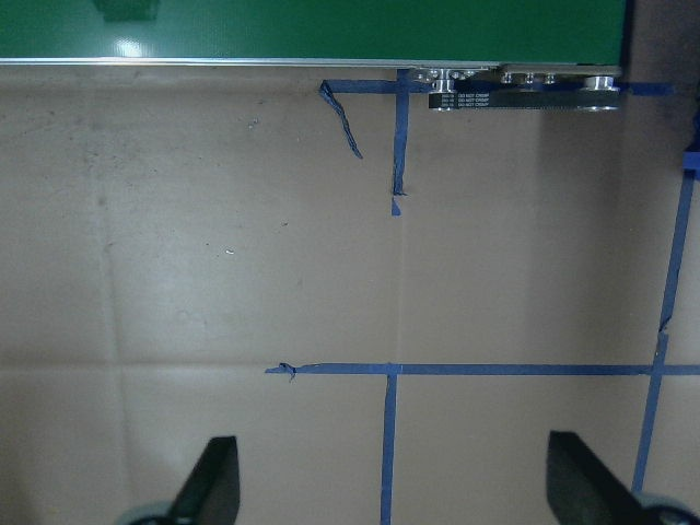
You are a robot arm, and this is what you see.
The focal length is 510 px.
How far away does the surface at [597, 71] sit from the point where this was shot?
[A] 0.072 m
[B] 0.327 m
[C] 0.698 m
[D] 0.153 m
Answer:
B
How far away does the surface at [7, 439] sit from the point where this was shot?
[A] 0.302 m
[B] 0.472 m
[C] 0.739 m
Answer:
B
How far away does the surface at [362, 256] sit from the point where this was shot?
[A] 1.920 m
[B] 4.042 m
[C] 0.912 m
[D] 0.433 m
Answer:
D
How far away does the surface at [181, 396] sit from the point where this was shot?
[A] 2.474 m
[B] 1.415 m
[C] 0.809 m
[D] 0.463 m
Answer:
D
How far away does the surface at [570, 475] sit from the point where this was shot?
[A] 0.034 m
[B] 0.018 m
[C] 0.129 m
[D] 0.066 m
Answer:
C
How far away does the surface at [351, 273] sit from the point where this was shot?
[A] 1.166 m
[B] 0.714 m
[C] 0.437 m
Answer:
C
